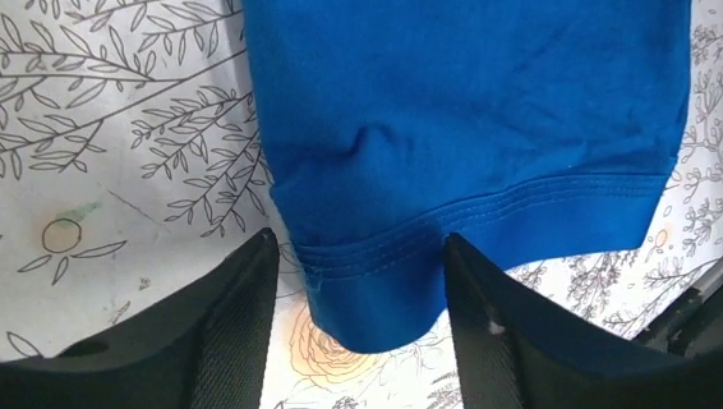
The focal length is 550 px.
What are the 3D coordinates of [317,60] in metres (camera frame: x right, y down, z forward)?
(-0.010, -0.034, 0.127)

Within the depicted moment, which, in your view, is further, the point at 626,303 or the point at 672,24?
the point at 626,303

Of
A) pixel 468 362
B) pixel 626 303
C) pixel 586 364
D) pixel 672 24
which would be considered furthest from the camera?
pixel 626 303

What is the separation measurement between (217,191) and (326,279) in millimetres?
36

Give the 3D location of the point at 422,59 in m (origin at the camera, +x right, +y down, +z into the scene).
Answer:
(0.016, -0.039, 0.146)

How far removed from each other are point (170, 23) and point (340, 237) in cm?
6.4

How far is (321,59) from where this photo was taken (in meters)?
0.13

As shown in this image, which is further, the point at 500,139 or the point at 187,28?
the point at 500,139

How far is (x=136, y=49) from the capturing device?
0.12 meters

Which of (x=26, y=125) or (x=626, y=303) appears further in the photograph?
(x=626, y=303)

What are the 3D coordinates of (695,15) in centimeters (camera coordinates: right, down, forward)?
(14.4, -8.1, 22.7)

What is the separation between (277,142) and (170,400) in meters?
0.08

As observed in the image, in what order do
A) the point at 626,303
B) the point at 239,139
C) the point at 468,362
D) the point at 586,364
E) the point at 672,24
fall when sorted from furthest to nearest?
the point at 626,303 → the point at 672,24 → the point at 239,139 → the point at 468,362 → the point at 586,364

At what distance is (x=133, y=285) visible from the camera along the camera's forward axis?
0.456ft

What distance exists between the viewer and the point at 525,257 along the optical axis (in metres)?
0.19

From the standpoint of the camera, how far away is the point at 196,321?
8.7 centimetres

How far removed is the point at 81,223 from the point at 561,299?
0.19 metres

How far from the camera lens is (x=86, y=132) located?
0.12 meters

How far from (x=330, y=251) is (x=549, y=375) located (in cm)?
8.0

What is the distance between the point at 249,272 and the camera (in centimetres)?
11.3

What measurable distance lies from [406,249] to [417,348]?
2.48 inches

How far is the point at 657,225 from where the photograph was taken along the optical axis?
0.26 meters

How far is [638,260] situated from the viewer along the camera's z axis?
0.839 feet
